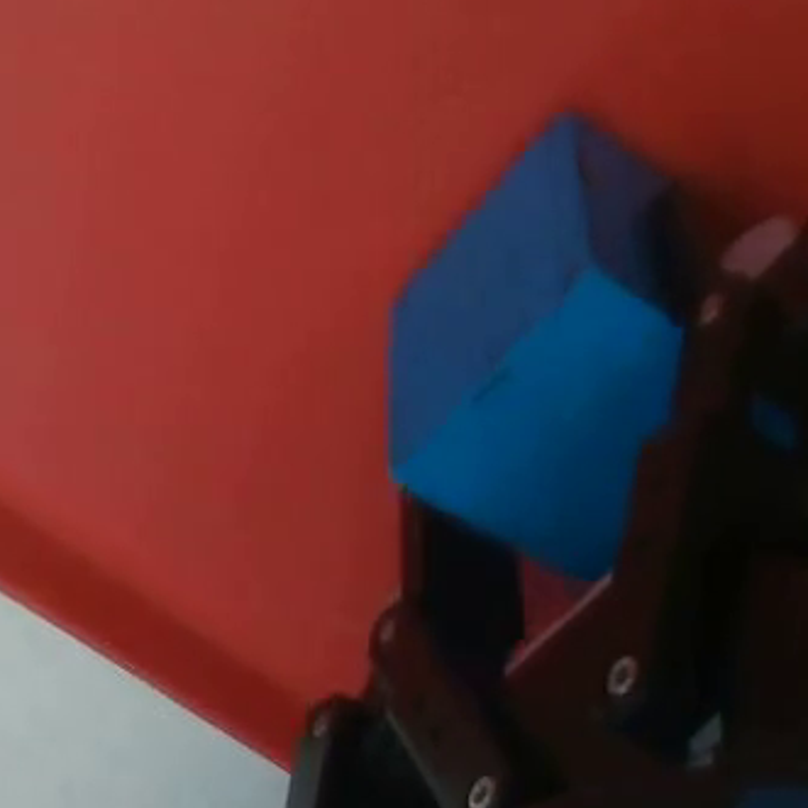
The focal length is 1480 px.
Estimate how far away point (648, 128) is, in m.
0.25
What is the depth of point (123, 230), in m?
0.27
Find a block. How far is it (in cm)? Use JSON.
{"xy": [528, 384], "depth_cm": 22.2}
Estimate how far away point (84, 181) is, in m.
0.27
